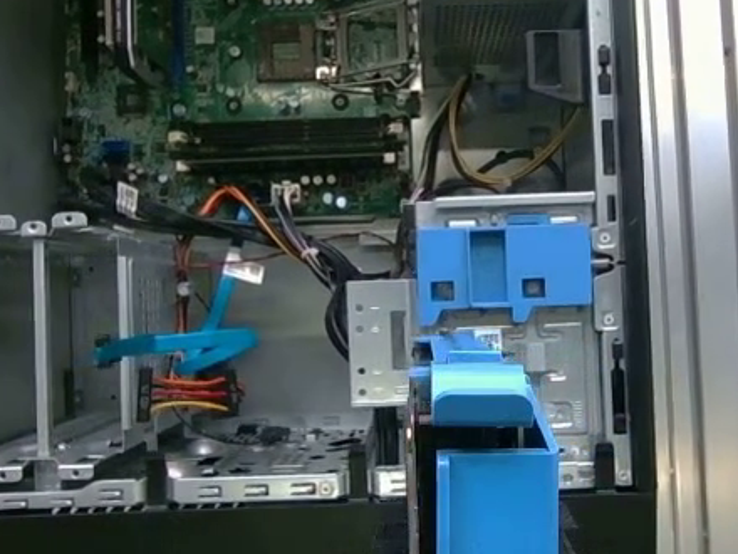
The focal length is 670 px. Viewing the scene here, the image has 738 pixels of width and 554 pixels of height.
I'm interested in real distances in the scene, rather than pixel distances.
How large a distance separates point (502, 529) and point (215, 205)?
36.1cm

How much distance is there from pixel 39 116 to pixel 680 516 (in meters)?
0.523

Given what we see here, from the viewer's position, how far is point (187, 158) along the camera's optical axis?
46.0 cm

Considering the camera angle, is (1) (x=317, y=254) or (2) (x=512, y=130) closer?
(1) (x=317, y=254)

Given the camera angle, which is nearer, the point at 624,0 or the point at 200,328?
the point at 624,0

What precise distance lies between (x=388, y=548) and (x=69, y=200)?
1.275ft

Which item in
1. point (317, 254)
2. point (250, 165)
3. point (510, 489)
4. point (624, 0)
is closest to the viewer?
point (510, 489)

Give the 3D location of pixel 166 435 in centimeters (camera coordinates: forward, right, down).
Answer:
(40.0, -11.8, 9.3)

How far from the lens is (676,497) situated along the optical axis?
0.466m

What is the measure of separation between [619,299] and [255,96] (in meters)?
0.294

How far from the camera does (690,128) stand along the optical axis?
1.542 ft

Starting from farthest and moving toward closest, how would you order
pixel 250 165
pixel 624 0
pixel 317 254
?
pixel 250 165
pixel 317 254
pixel 624 0

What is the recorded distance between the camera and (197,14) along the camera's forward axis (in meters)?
0.481

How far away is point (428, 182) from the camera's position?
1.513 feet

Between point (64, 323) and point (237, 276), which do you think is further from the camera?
point (64, 323)

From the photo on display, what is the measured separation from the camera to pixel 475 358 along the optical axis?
0.142 metres

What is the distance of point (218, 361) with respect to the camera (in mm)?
380

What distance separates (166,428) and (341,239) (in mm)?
170

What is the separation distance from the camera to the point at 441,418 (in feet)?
0.377

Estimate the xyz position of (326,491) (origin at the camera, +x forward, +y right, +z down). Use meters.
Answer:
(0.313, -0.020, 0.100)

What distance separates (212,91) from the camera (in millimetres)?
478

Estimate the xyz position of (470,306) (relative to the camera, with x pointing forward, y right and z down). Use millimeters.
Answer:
(309, 48, 14)

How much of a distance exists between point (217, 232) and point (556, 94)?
0.722 feet
